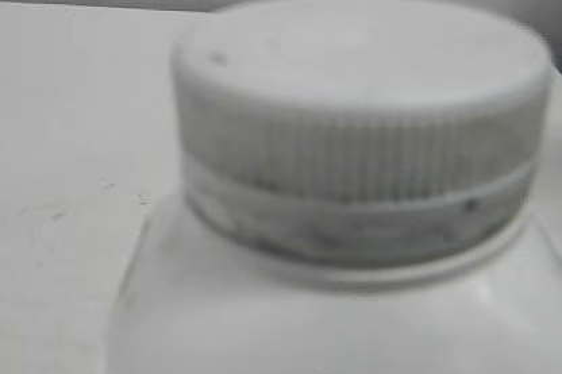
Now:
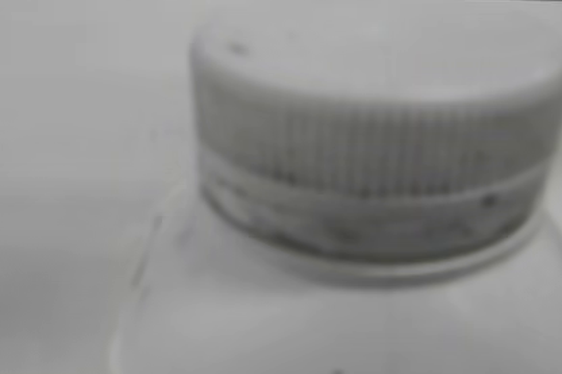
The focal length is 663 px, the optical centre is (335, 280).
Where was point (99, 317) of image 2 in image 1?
out of view
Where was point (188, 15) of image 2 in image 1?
[35, 42]
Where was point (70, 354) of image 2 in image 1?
out of view
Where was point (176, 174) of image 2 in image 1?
out of view
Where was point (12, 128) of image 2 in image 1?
out of view
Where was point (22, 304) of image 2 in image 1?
out of view
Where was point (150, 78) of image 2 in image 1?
out of view
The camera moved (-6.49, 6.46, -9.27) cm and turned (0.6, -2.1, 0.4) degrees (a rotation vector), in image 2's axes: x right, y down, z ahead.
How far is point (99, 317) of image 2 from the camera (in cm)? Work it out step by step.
Same point in image 1: out of view, so can't triangulate
Depth ≈ 22.7 cm
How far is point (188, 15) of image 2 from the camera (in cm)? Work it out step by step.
Same point in image 1: (35, 42)
Lens distortion: small
Without the rotation = (35, 42) rotated by (-0.6, 2.1, -0.4) degrees = (63, 55)
Shift in x = 63 - 188 = -125 px
Pixels from centre = 63 - 335 = -272 px
Depth = (focal length × move right - pixels from centre × move ahead) / shift = (663 × (-6.49) - (-272) × (-9.27)) / (-125) = (-4302.87 - 2521.44) / (-125) = -6824.31 / (-125) = 54.6 cm
